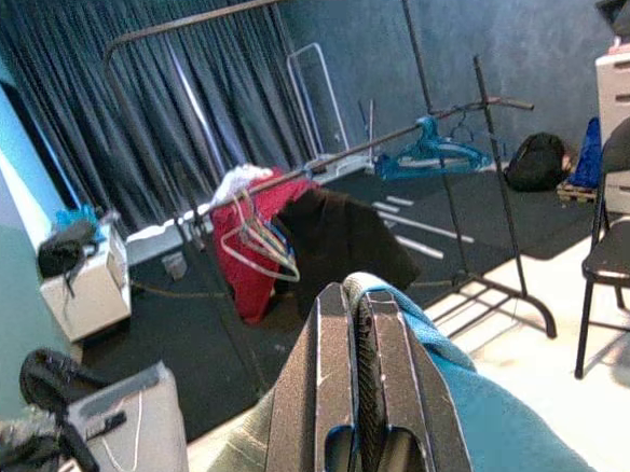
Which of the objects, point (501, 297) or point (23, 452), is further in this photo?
point (501, 297)

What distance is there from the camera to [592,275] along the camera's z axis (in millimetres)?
1133

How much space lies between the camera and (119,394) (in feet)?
3.976

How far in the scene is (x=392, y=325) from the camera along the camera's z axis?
8.3cm

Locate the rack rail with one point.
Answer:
(385, 140)

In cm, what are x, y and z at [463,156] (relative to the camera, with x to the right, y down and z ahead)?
(42.1, -22.7, 123.8)

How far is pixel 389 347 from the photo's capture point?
0.258ft

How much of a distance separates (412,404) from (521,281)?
4.947 feet

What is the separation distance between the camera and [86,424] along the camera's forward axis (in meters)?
1.118

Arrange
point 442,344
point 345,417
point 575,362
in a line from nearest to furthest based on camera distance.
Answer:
1. point 345,417
2. point 442,344
3. point 575,362

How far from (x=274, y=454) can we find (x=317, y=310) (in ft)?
0.099

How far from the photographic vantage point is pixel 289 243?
43.16 inches

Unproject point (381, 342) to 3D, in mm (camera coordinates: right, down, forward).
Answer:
(12, 20, 80)

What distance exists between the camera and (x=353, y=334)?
85mm

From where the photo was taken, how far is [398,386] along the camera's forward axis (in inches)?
2.83

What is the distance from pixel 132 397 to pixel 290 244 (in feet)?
2.043

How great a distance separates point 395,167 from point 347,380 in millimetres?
1286

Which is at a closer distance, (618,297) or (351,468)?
(351,468)
